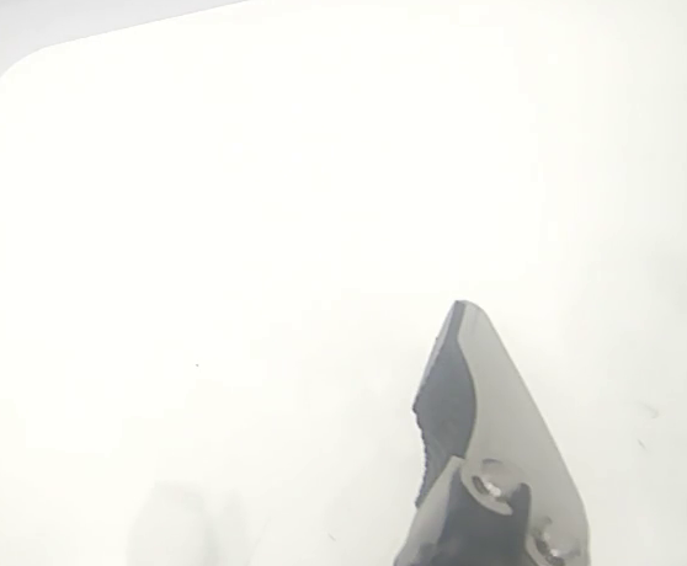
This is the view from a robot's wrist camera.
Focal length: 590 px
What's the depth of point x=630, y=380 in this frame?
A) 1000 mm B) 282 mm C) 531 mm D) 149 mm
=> B
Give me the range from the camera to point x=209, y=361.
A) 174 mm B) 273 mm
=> B
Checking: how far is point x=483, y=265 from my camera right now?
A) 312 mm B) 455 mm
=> A
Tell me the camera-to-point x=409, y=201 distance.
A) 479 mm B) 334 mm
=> B
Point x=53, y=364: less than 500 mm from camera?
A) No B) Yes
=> B
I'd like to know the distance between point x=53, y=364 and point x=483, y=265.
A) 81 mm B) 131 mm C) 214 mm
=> C
